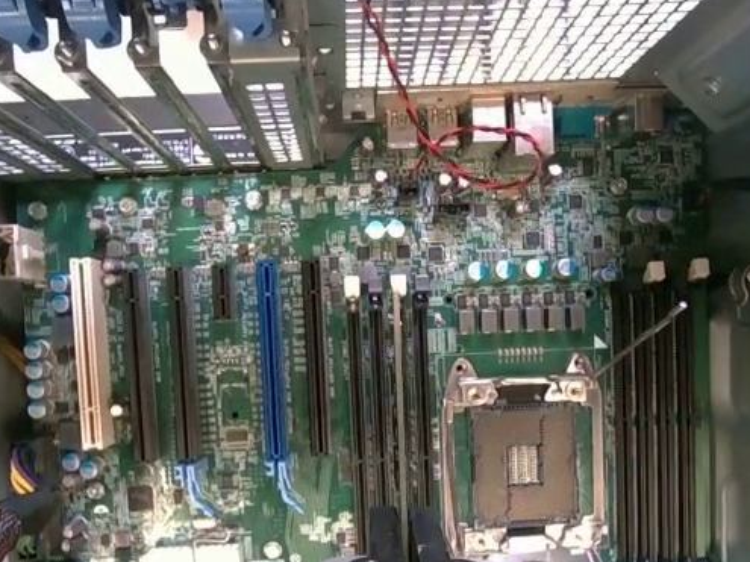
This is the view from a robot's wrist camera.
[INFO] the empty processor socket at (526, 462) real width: 5 centimeters
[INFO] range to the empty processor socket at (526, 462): 28 centimeters
